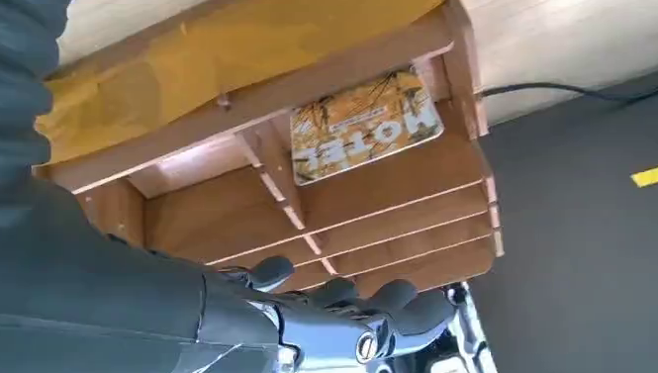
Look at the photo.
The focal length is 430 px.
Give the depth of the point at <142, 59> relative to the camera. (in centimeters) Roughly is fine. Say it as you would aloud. Twenty-one centimetres.
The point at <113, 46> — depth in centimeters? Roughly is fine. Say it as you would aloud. Twenty-two centimetres.
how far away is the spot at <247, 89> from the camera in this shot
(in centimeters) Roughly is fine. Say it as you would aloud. Eighteen centimetres.
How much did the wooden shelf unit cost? I can't tell the shelf unit's price from the photo.
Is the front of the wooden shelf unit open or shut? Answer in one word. Open
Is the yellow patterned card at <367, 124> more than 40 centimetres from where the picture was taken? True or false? False.
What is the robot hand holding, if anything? The robot hand doesn't appear to be holding anything.
